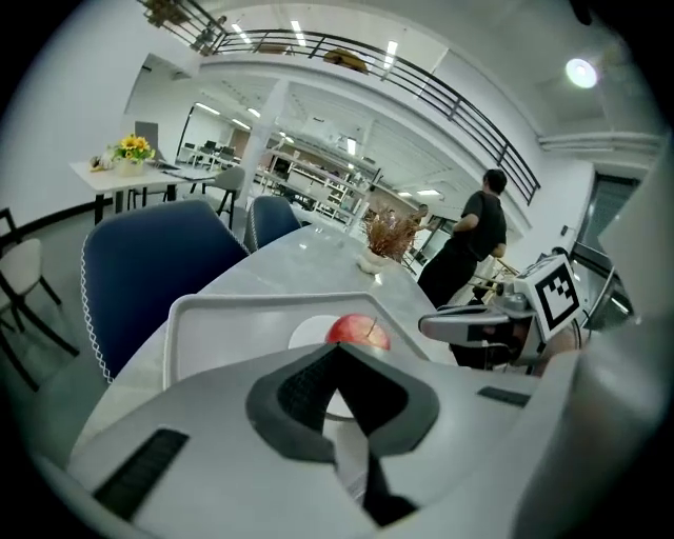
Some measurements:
Input: How far are the surface at (472, 340) and the apple located at (358, 331) from each other?
Output: 128 mm
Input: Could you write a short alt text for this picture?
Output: A wrist camera view of a robot gripper above a table with a tray and a red fruit, in a bright, open two-level room.
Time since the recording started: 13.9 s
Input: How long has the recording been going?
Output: 13.9 seconds
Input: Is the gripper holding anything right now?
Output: Nothing that I can see
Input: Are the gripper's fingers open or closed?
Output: The gripper looks closed, with its dark fingertips meeting.
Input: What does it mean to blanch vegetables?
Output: Boil briefly, then chill in ice water
